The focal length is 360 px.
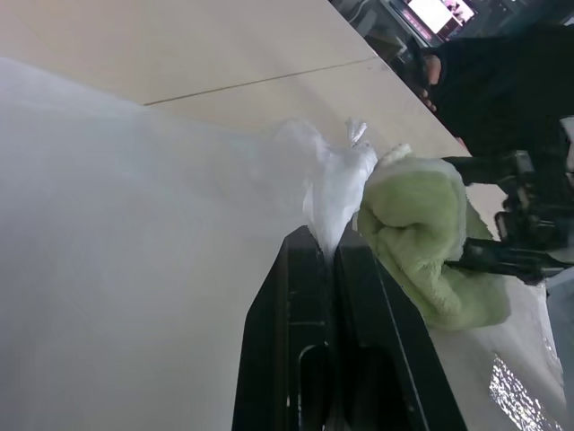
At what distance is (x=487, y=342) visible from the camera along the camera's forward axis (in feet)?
0.894

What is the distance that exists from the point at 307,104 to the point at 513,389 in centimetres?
28.5

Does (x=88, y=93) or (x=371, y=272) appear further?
(x=88, y=93)

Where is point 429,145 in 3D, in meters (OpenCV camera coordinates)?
(0.198, -0.099, 0.500)

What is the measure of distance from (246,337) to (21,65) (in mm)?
184

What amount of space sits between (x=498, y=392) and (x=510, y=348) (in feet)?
0.210

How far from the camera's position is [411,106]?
1.998 ft

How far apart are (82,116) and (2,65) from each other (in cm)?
3.8

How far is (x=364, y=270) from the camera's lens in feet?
0.228

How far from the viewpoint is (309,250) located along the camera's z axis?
2.96 inches

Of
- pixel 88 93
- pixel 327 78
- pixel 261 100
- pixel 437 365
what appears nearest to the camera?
pixel 437 365

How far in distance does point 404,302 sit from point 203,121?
19.2 centimetres

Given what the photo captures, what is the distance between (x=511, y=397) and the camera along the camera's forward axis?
25.2 centimetres

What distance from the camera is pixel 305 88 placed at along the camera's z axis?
352 millimetres

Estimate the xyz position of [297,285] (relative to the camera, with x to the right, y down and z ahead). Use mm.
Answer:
(2, 13, 66)

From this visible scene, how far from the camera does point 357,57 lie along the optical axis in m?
0.537

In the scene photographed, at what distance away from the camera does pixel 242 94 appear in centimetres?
27.4

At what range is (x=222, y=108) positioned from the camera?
24.8 cm

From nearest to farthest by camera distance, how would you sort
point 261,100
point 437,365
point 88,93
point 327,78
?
point 437,365 < point 88,93 < point 261,100 < point 327,78

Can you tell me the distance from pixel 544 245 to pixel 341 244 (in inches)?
6.85

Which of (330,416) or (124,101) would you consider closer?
(330,416)

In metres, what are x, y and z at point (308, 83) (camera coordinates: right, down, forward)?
(0.020, -0.136, 0.363)

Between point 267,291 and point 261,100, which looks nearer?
point 267,291
